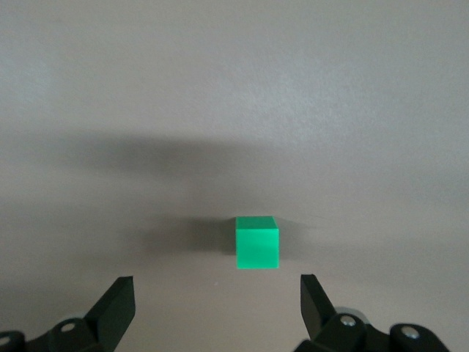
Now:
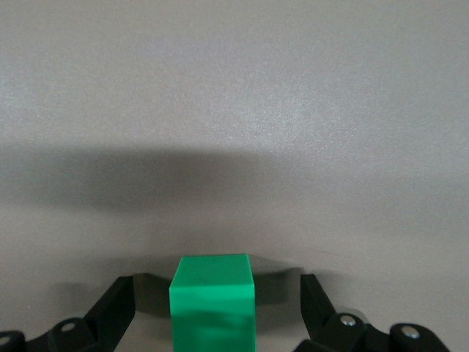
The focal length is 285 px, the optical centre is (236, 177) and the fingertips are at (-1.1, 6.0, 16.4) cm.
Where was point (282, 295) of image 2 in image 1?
[288, 237]
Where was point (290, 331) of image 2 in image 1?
[296, 257]
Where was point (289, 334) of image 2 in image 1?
[296, 258]
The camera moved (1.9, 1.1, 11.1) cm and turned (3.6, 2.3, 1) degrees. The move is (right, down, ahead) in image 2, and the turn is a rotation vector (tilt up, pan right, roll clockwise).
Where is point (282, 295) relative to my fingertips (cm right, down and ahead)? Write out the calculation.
Same point in image 1: (288, 237)
Lens distortion: small
Without the rotation = (288, 237) rotated by (-3.6, -2.3, -1) degrees = (278, 255)
Parallax in y = 255 - 295 = -40 px
Pixels from centre = 255 - 177 = 78 px
Depth = (focal length · move down - pixels from centre · move ahead) / parallax = (285 · 1.1 - 78 · 11.1) / (-40) = (313.5 - 865.8) / (-40) = -552.3 / (-40) = 13.8 cm
Right of the camera = (x - centre x) · depth / focal length = (282 - 236) · 13.8 / 285 = 2.2 cm
Down from the camera = (y - centre y) · depth / focal length = (295 - 177) · 13.8 / 285 = 5.7 cm
Offset = (right, down, depth) - fingertips = (2.2, 5.7, 13.8) - (-1.1, 6.0, 16.4) = (3.3, -0.3, -2.6) cm
If I closed now, would that point be between the fingertips? maybe
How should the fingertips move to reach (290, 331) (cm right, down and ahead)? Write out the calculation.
Same point in image 1: (296, 257)
Lens distortion: small
Without the rotation = (296, 257) rotated by (-3.6, -2.3, -1) degrees = (287, 275)
Parallax in y = 275 - 331 = -56 px
Pixels from centre = 275 - 177 = 98 px
Depth = (focal length · move down - pixels from centre · move ahead) / parallax = (285 · 1.1 - 98 · 11.1) / (-56) = (313.5 - 1087.8) / (-56) = -774.3 / (-56) = 13.8 cm
Right of the camera = (x - centre x) · depth / focal length = (290 - 236) · 13.8 / 285 = 2.6 cm
Down from the camera = (y - centre y) · depth / focal length = (331 - 177) · 13.8 / 285 = 7.5 cm
Offset = (right, down, depth) - fingertips = (2.6, 7.5, 13.8) - (-1.1, 6.0, 16.4) = (3.7, 1.5, -2.6) cm
If I closed now, would that point be between the fingertips? maybe
